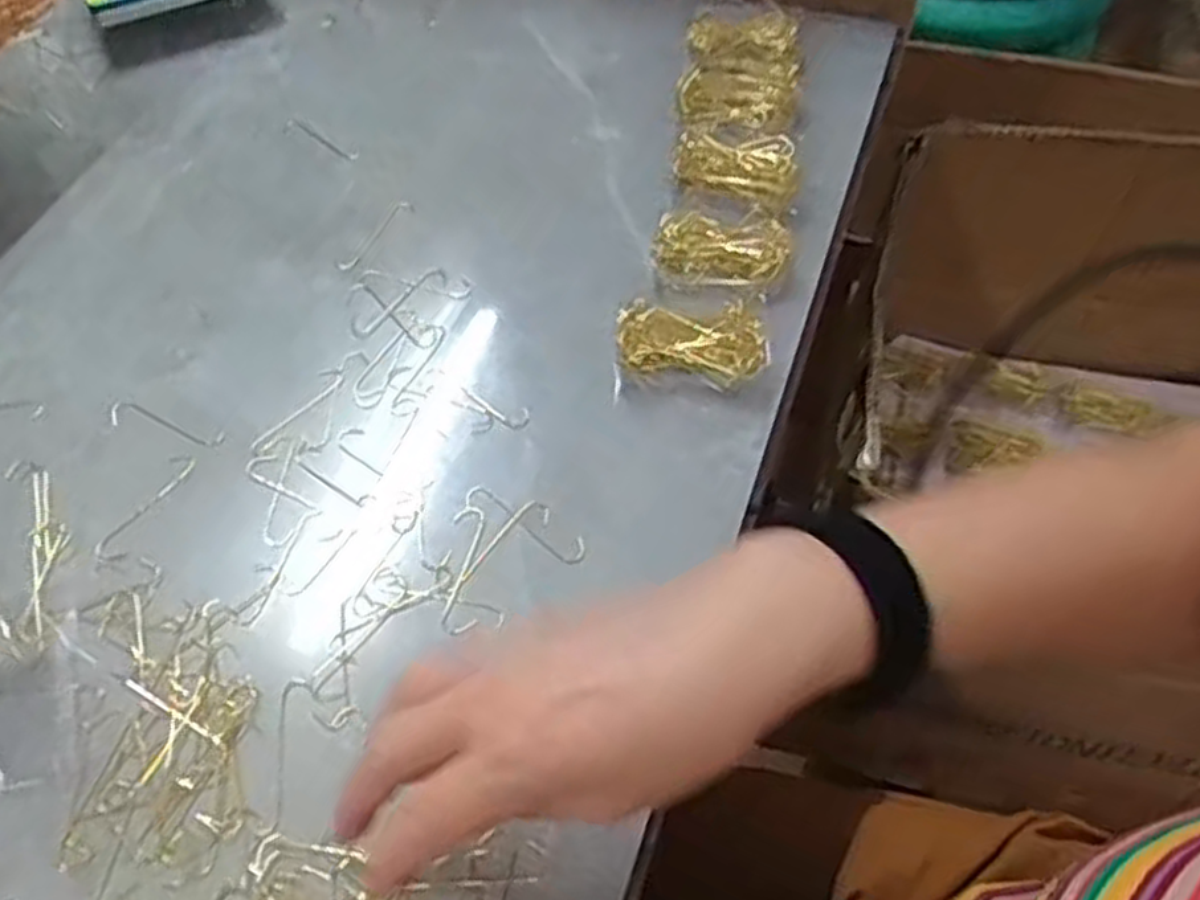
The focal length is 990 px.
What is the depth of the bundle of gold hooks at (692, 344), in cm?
50.0
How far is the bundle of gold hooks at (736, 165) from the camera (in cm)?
57.0
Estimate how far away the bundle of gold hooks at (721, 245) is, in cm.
53.5
